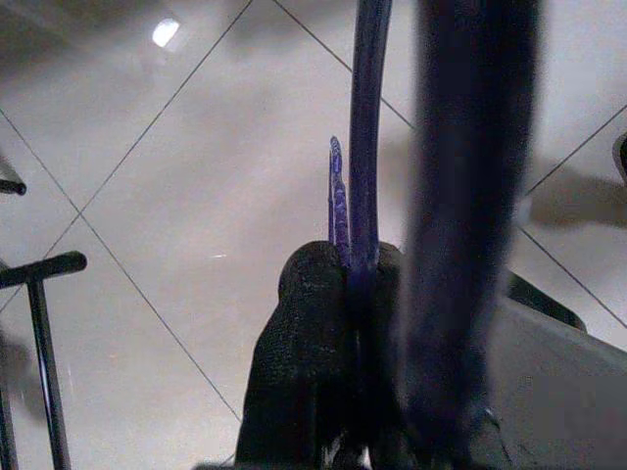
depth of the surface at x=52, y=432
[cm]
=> 83
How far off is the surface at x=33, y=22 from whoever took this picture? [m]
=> 0.88
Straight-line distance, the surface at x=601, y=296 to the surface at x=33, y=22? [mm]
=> 1209
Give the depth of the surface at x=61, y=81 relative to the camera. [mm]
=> 855
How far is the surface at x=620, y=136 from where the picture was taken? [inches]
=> 21
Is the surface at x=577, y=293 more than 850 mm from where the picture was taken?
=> no
